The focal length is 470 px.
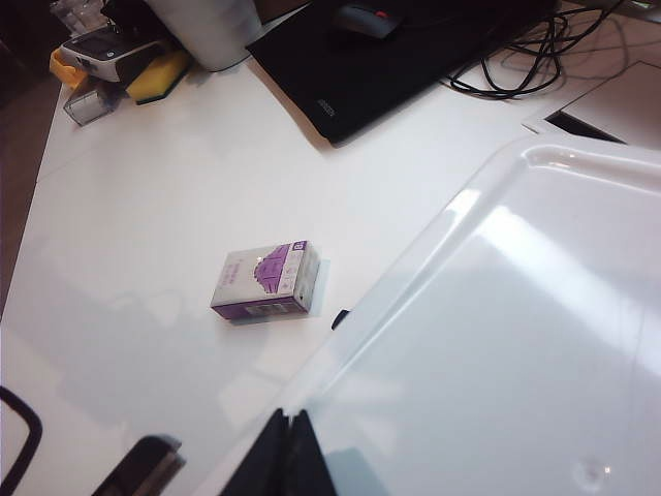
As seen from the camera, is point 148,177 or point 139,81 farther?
point 139,81

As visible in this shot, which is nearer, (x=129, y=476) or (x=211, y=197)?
(x=129, y=476)

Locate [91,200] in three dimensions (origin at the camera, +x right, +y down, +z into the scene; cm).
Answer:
(-32.8, -6.1, 63.2)

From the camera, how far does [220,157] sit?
570 millimetres

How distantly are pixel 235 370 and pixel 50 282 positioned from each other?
319 millimetres

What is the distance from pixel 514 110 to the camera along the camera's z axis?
1.349 ft

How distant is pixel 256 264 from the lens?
36.8 centimetres

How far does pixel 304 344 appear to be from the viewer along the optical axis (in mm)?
334

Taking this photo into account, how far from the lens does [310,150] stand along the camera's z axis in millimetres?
500

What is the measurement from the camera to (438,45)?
491 mm

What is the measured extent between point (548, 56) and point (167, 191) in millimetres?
434

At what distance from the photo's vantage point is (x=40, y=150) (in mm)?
878

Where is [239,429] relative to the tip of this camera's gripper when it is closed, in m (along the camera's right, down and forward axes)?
(-0.055, 0.083, 0.214)

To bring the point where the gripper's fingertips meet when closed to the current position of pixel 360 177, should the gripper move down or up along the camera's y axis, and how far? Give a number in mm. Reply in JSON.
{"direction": "up", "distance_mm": 101}

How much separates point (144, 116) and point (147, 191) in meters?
0.240

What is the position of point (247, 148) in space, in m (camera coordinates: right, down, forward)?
(-0.106, -0.116, 0.558)

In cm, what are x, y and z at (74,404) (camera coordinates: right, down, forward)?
(-21.5, 13.0, 38.8)

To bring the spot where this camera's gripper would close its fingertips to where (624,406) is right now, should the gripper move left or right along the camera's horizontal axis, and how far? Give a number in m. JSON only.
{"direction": "right", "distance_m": 0.127}

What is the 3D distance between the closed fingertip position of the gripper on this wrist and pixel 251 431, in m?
0.219

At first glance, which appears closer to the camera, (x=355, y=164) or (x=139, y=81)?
(x=355, y=164)

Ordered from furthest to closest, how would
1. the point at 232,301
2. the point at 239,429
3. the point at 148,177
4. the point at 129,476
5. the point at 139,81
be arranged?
the point at 139,81, the point at 148,177, the point at 232,301, the point at 239,429, the point at 129,476

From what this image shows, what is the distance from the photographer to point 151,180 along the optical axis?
1.984 feet

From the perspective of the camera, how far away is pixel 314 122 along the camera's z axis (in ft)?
1.611

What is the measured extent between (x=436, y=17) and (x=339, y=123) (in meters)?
0.181

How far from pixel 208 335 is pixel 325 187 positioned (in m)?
0.172

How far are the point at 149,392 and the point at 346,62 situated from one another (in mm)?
404

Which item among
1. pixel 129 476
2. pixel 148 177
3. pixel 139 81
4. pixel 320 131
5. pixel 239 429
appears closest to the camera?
pixel 129 476
